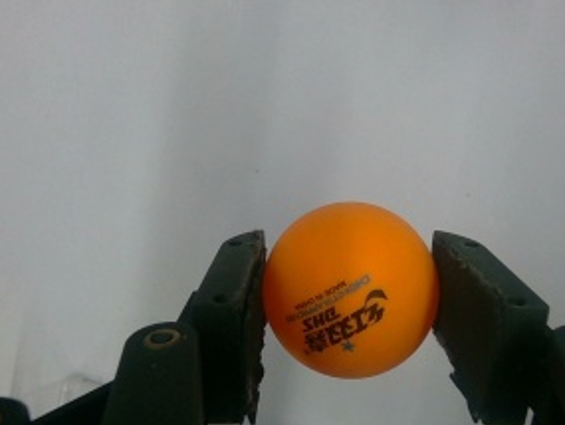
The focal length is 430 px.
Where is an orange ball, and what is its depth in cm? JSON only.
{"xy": [349, 288], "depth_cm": 7.3}
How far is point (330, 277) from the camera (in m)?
0.074
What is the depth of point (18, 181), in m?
0.302
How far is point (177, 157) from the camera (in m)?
0.281
